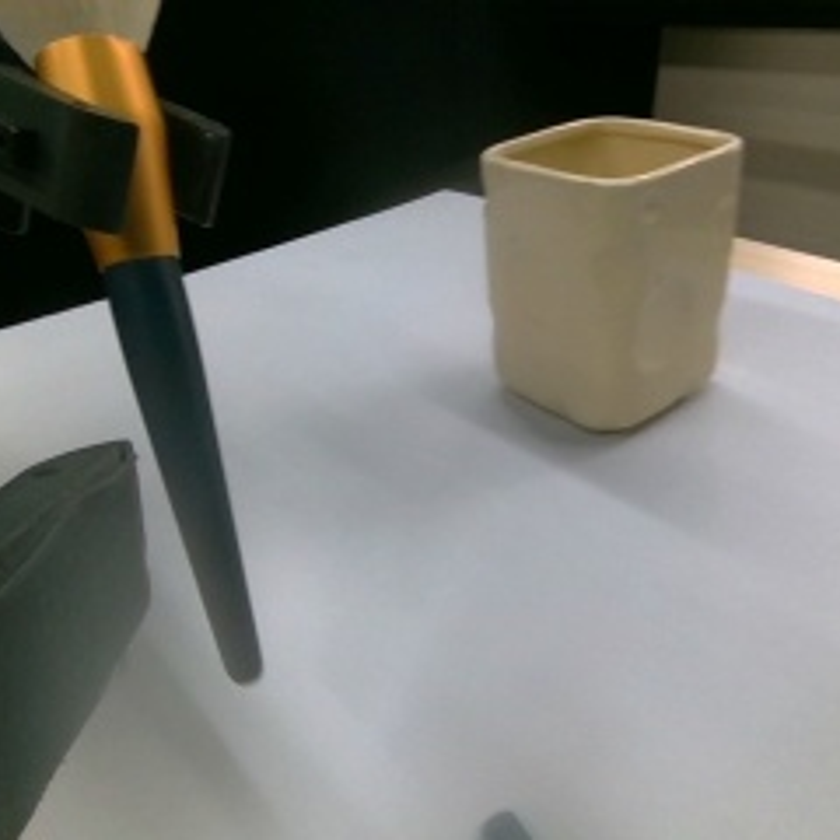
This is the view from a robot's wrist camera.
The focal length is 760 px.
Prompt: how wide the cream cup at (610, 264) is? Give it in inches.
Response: Roughly 3.7 inches.

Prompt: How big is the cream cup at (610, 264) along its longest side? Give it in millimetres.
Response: 138 millimetres end to end.

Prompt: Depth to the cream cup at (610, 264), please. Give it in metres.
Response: The camera is 0.272 metres from the cream cup at (610, 264).

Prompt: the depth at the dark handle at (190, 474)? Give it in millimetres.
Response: Around 169 millimetres.

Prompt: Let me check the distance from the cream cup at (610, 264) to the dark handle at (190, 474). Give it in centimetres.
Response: Straight line: 17.0 centimetres.

